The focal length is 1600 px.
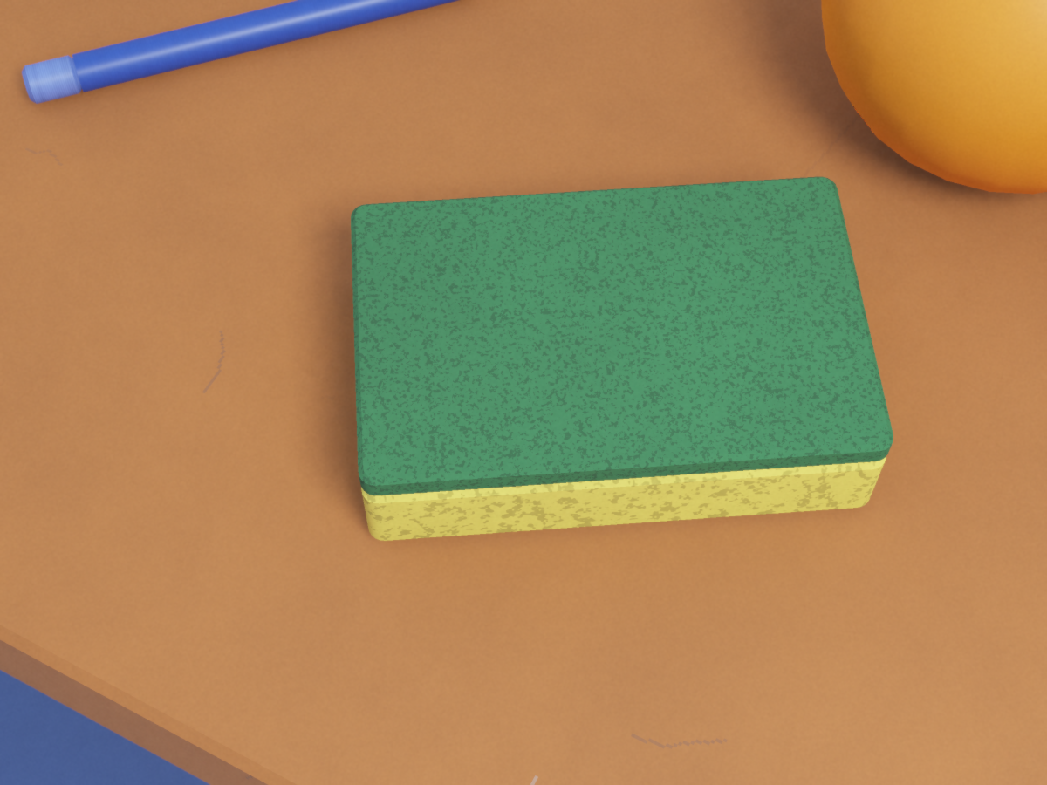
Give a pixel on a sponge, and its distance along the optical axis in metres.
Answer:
[612,358], 0.298 metres

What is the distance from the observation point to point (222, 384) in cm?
32.5

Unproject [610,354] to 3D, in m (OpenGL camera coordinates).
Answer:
(0.016, 0.007, -0.299)

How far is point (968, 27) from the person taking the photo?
297 millimetres

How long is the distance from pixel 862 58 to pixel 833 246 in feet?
0.128

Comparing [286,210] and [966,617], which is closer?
[966,617]

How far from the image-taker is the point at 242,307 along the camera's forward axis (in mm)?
335

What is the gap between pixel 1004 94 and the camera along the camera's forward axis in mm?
301

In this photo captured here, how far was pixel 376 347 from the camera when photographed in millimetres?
299

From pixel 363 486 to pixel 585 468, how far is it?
0.131 feet

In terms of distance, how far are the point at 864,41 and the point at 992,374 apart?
0.072m

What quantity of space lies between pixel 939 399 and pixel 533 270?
87 millimetres

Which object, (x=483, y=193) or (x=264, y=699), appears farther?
(x=483, y=193)

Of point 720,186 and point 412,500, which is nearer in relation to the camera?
point 412,500

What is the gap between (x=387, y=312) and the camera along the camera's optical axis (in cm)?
30.3

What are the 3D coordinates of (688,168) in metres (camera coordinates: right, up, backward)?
(0.037, 0.049, -0.354)

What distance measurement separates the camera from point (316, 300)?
336 millimetres

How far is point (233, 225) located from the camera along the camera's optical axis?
0.346 m
